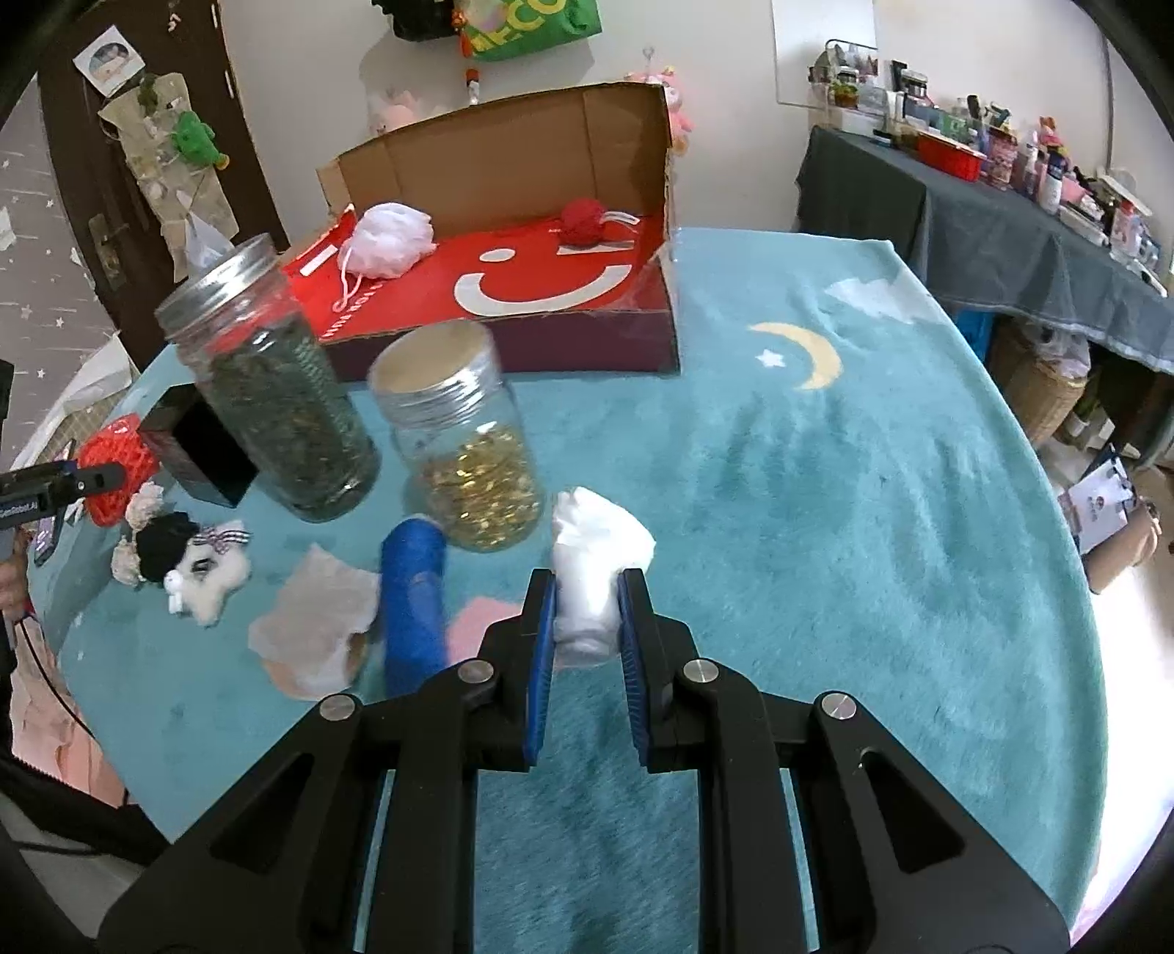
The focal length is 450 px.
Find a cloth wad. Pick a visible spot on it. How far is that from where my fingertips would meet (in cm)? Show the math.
Where the fingertips would meet: at (586, 593), depth ≈ 12.9 cm
Cloth wad: at (601, 541), depth ≈ 12.0 cm
Forward = object depth - fingertip depth = 12.0 - 12.9 = -0.9 cm
Right of the fingertips ≈ 0.4 cm
Down from the fingertips ≈ -1.7 cm
Distance = √(forward² + right² + down²) = √((-0.9)² + 0.4² + (-1.7)²) = 2.0 cm
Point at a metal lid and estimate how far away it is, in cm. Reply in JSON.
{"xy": [430, 379], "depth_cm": 11.9}
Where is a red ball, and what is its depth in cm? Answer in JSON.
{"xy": [580, 230], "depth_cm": 33.5}
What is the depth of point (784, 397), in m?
0.20
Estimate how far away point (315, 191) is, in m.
1.18
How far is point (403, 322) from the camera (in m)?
0.30
